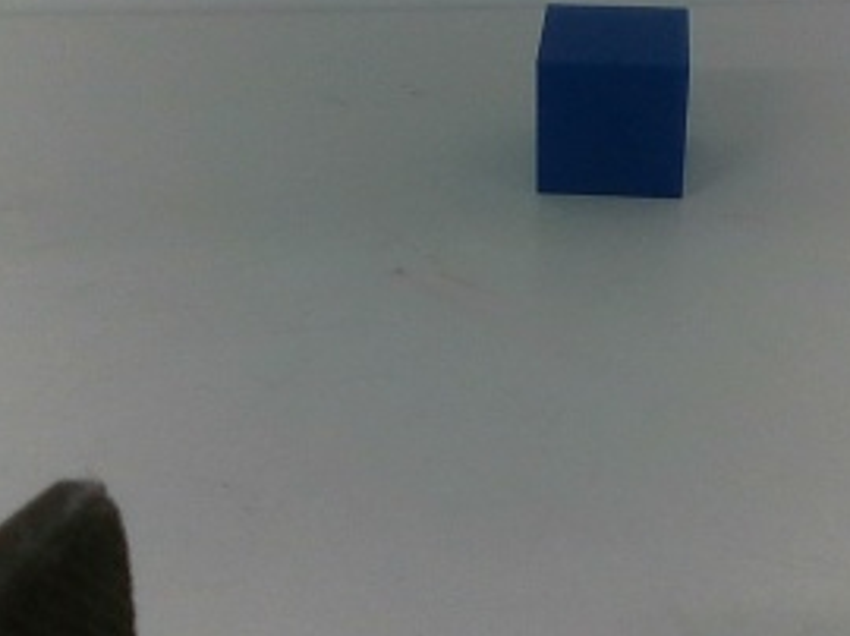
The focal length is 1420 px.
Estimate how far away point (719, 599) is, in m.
0.323
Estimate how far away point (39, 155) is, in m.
0.528
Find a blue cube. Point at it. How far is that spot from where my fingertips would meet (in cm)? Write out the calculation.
Where the fingertips would meet: pixel (558, 589), depth: about 11.9 cm
Blue cube: pixel (609, 99), depth: about 46.8 cm
Forward = object depth - fingertip depth = 46.8 - 11.9 = 34.9 cm
Right of the fingertips: about 3.8 cm
Down from the fingertips: about -6.7 cm
Straight-line distance = sqrt(forward^2 + right^2 + down^2) = sqrt(34.9^2 + 3.8^2 + (-6.7)^2) = 35.7 cm
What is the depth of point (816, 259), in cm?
45.3
